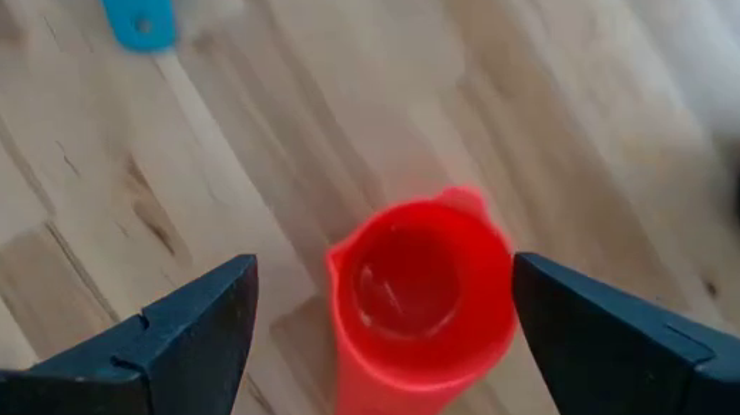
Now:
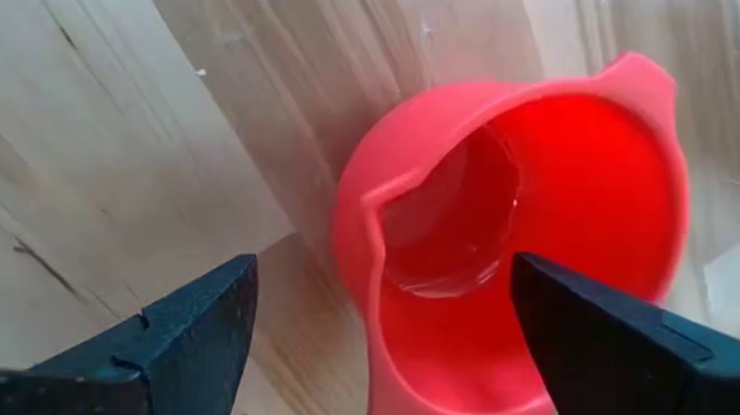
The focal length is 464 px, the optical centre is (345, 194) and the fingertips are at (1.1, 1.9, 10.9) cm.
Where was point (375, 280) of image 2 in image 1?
[334, 301]
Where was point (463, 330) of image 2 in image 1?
[419, 357]
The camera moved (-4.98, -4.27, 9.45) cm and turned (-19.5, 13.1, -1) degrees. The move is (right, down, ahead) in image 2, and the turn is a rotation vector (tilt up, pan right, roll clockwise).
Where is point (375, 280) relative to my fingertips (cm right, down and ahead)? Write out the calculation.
Match in image 1: (334, 301)
Lens distortion: small
With the camera's turn undone = (334, 301) rotated by (19.5, -13.1, 1) degrees = (225, 140)
Shift in x = 225 − 375 = -150 px
Pixels from centre = 225 − 345 = -120 px
Depth = (focal length × move right − pixels from centre × move ahead) ÷ shift = (464 × (-4.98) − (-120) × 9.45) ÷ (-150) = (-2310.72 − (-1134)) ÷ (-150) = -1176.72 ÷ (-150) = 7.8 cm
Right of the camera = (x − centre x) × depth ÷ focal length = (375 − 345) × 7.8 ÷ 464 = 0.5 cm
Down from the camera = (y − centre y) × depth ÷ focal length = (280 − 194) × 7.8 ÷ 464 = 1.4 cm
From the fingertips = (right, down, depth) − fingertips = (0.5, 1.4, 7.8) − (1.1, 1.9, 10.9) = (-0.6, -0.5, -3.1) cm
If I closed now, would that point be between the fingertips? maybe
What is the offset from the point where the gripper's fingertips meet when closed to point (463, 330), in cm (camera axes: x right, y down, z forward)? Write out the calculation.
Match in image 1: (419, 357)
Lens distortion: small
With the camera's turn undone = (419, 357) rotated by (19.5, -13.1, 1) degrees = (309, 192)
Shift in x = 309 − 463 = -154 px
Pixels from centre = 309 − 345 = -36 px
Depth = (focal length × move right − pixels from centre × move ahead) ÷ shift = (464 × (-4.98) − (-36) × 9.45) ÷ (-154) = (-2310.72 − (-340.2)) ÷ (-154) = -1970.52 ÷ (-154) = 12.8 cm
Right of the camera = (x − centre x) × depth ÷ focal length = (463 − 345) × 12.8 ÷ 464 = 3.3 cm
Down from the camera = (y − centre y) × depth ÷ focal length = (330 − 194) × 12.8 ÷ 464 = 3.8 cm
From the fingertips = (right, down, depth) − fingertips = (3.3, 3.8, 12.8) − (1.1, 1.9, 10.9) = (2.2, 1.9, 1.9) cm
If I closed now, would that point be between the fingertips? no
